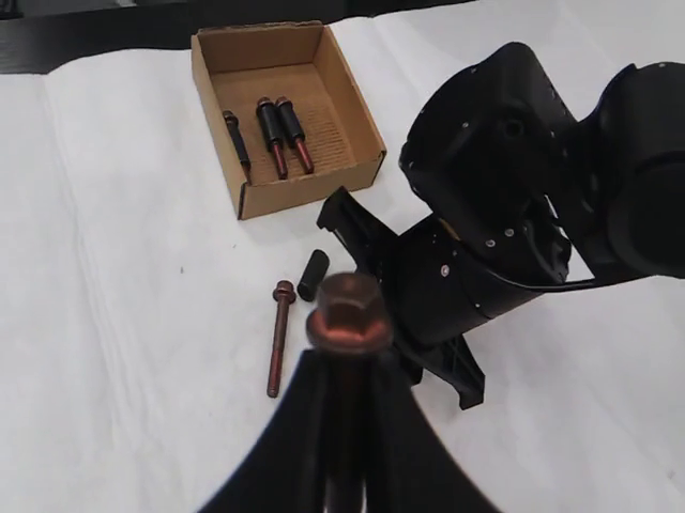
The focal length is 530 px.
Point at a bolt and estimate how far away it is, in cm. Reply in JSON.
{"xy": [346, 311], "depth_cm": 10.0}
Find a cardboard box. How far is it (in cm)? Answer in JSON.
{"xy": [309, 189], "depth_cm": 40.8}
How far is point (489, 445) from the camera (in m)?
0.353
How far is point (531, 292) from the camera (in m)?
0.242
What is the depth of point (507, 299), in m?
0.251
